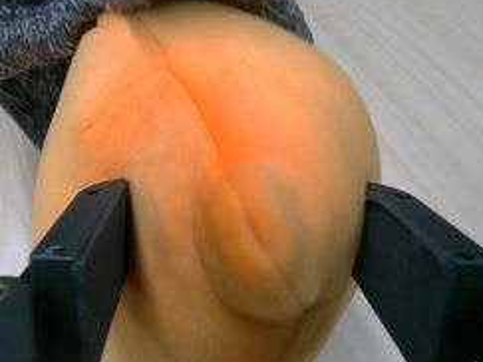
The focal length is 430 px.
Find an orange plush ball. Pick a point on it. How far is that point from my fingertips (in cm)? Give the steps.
Where the fingertips would meet: pixel (232, 204), depth ≈ 11.2 cm
Orange plush ball: pixel (211, 112), depth ≈ 8.5 cm
Ahead = object depth - fingertip depth = 8.5 - 11.2 = -2.7 cm
Right of the fingertips ≈ -0.6 cm
Down from the fingertips ≈ -2.0 cm
Total distance = √(ahead² + right² + down²) = √((-2.7)² + (-0.6)² + (-2.0)²) = 3.4 cm
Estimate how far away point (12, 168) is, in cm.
24.7
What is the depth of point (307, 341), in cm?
8.9
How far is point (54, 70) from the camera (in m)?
0.155
